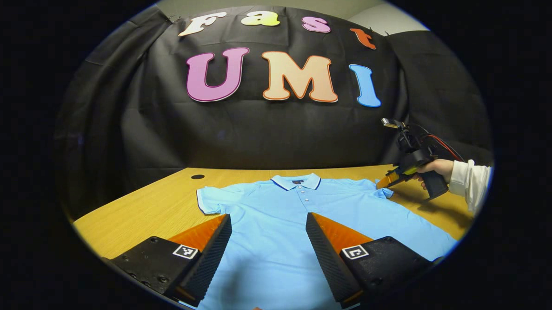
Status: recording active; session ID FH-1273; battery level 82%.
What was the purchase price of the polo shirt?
The photo does not reveal its price.
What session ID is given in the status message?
FH-1273
Estimate, in the real 3D scene, the distance from pixel (360, 138) to pixel (344, 158). Use inches. Say it as you would aloud.
Six inches.
need distance pixel (218, 100) to pixel (190, 234)
Use inches. Say it as you would aloud.
Twenty-four inches.
what depth is the wooden table at (150, 207) at
Use inches. Say it as you would aloud.
Nine inches.
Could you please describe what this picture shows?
A light blue polo shirt lies on a wooden table before a black cloth backdrop bearing colourful letters that read "Fast UMI", with gripper jaws in the foreground and a hand holding another device at the right.
If you measured straight from the wooden table at (150, 207) to pixel (186, 127) with a ruler, what would you get? Use inches. Say it as you would aloud.
Eighteen inches.
